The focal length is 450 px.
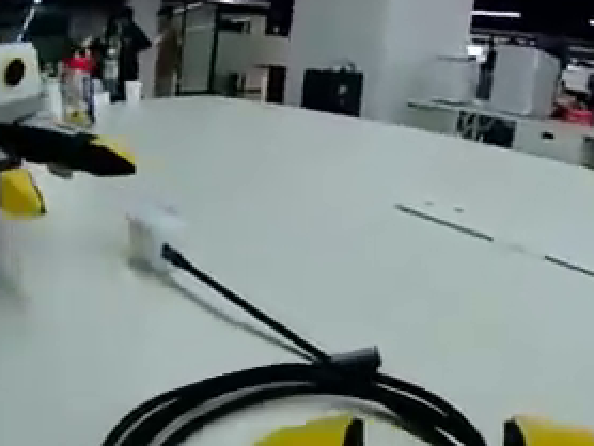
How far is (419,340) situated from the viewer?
249 millimetres

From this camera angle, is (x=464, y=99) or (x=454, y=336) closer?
(x=454, y=336)

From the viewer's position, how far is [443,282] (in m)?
0.320

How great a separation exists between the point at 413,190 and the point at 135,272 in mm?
372

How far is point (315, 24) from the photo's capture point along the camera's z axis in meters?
3.319

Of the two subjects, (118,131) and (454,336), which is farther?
(118,131)

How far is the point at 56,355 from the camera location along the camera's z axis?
227 mm

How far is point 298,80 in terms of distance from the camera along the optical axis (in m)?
3.561

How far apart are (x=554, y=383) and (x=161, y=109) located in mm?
1408

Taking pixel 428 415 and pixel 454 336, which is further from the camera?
pixel 454 336

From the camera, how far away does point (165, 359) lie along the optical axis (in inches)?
9.12

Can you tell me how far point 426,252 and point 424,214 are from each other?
0.353 feet

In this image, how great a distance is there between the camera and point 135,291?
303mm

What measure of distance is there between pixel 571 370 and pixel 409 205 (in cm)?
32.0

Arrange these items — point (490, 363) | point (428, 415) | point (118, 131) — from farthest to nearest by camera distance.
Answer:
point (118, 131) → point (490, 363) → point (428, 415)

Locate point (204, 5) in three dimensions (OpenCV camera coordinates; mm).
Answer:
(-1598, -3217, 6204)

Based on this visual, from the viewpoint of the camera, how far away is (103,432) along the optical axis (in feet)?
0.580

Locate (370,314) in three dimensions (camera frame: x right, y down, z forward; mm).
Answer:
(46, 58, 279)

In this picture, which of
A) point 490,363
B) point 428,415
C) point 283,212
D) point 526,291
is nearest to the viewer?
point 428,415

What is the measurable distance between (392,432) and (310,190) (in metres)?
0.403

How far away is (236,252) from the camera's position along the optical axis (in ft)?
1.221

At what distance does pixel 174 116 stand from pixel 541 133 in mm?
1855

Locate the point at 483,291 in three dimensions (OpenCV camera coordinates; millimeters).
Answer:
(135, 51, 307)
